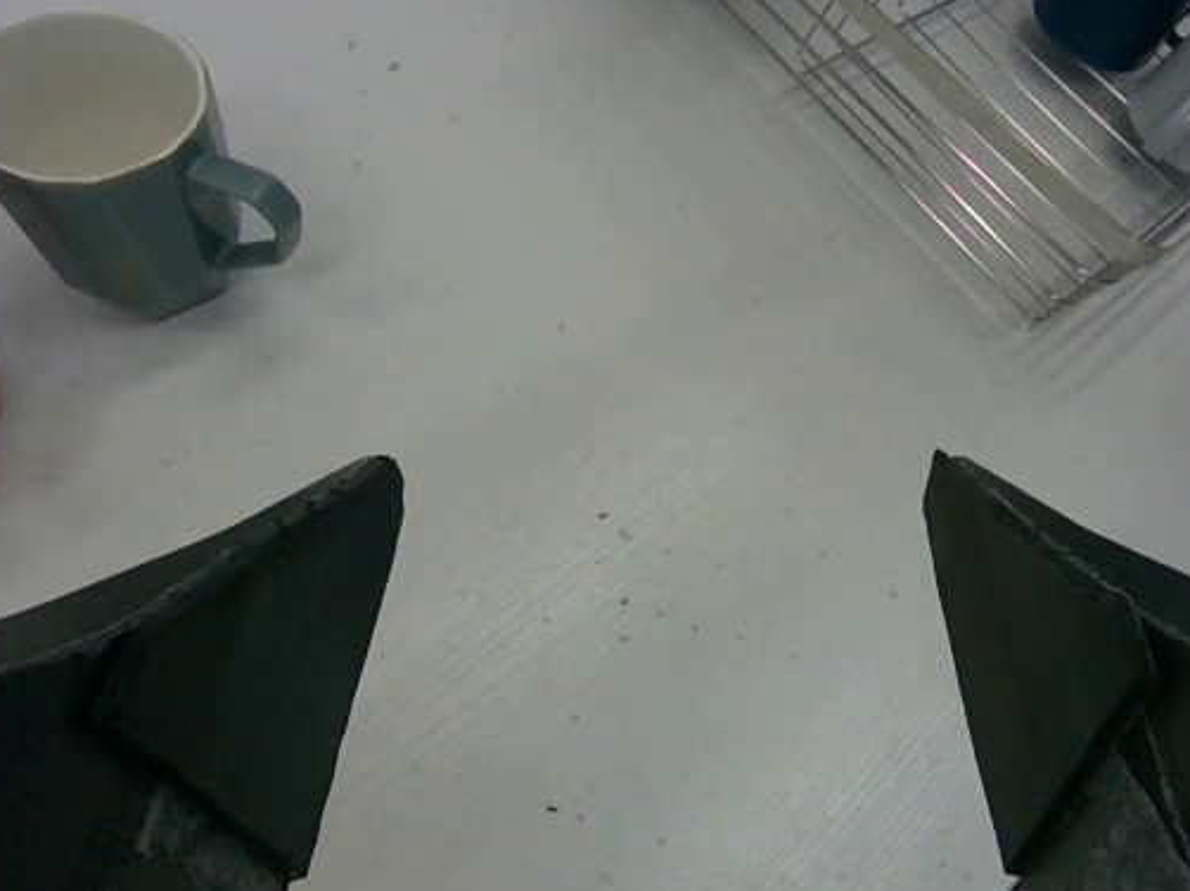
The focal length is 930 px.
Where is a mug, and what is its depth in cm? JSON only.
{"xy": [81, 112], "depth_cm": 32.3}
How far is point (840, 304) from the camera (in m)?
0.490
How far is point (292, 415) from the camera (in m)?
0.397
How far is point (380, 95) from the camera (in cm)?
48.7
